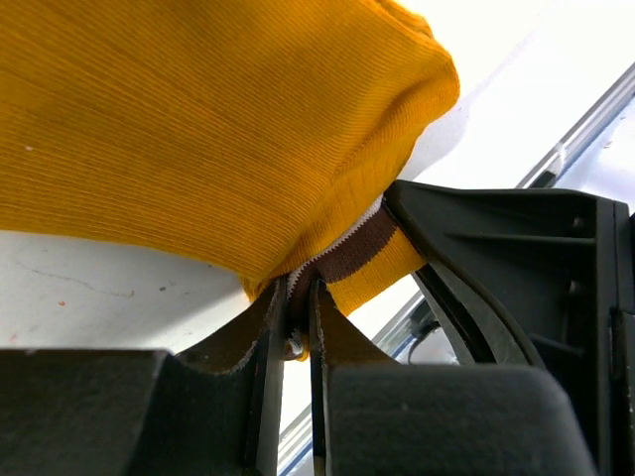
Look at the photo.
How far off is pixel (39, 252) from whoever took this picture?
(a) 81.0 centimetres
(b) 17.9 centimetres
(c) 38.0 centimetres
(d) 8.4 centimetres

(d) 8.4 centimetres

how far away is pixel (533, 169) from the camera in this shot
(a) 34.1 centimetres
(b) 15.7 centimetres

(a) 34.1 centimetres

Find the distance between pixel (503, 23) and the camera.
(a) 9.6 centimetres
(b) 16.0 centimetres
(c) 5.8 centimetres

(b) 16.0 centimetres

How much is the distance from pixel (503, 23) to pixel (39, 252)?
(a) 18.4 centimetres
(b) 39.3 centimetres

(a) 18.4 centimetres

